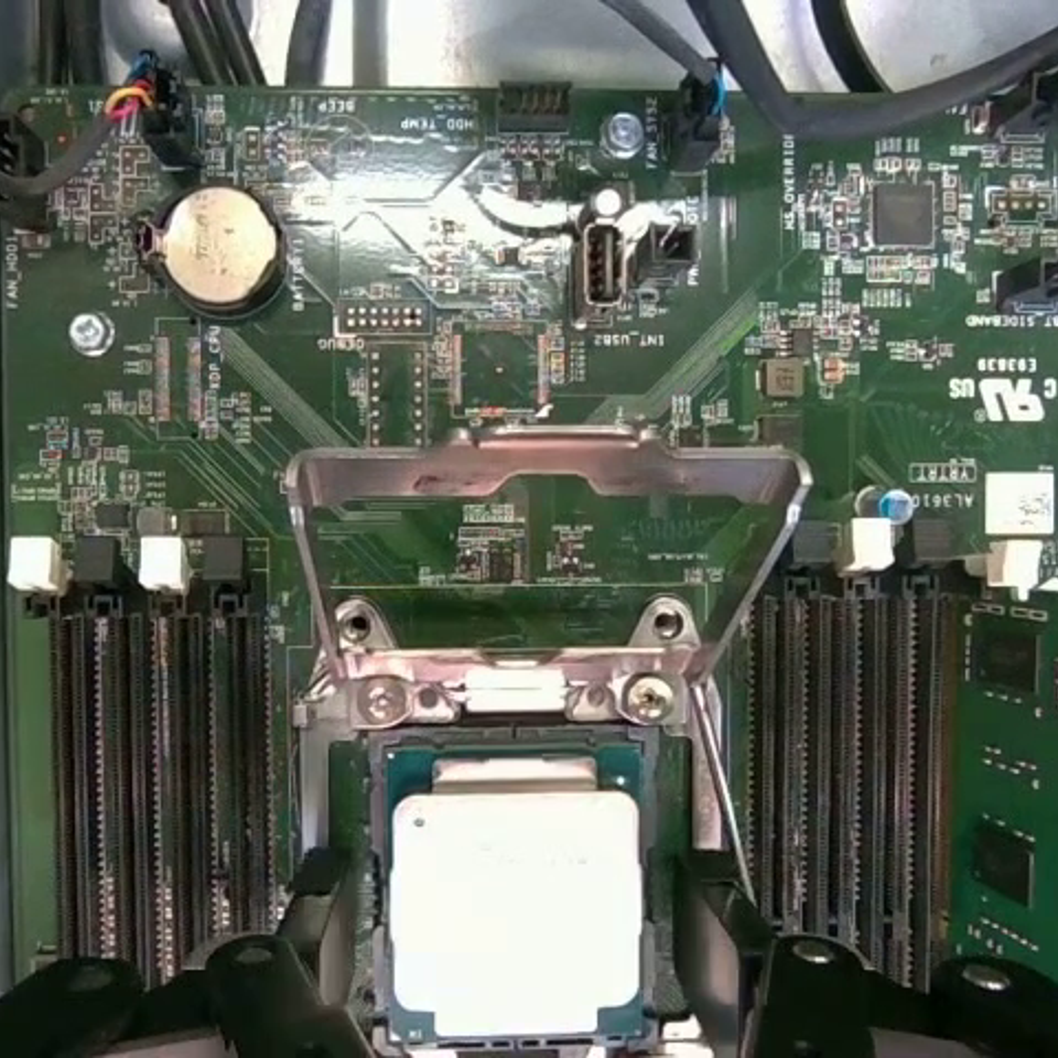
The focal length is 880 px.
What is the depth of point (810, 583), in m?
0.152
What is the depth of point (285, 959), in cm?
10.3
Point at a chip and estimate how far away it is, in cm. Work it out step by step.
Position in the image: (904, 214)
Endpoints: (904, 184), (904, 245)
Size in pixels = 245 − 184 = 61 px
True size ≈ 1.1 cm
Depth = focal length × true size ÷ size in pixels = 880 × 1.1 ÷ 61 = 15.9 cm
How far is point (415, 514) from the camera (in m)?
0.157
